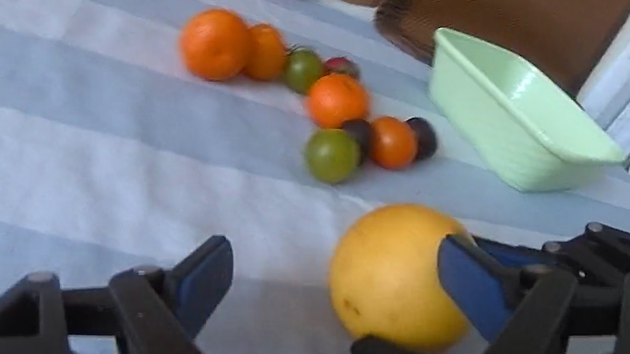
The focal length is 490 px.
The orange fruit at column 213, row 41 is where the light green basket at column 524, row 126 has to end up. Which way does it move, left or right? left
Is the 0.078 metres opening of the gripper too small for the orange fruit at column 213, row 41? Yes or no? no
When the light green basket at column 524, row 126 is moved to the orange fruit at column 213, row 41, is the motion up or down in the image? up
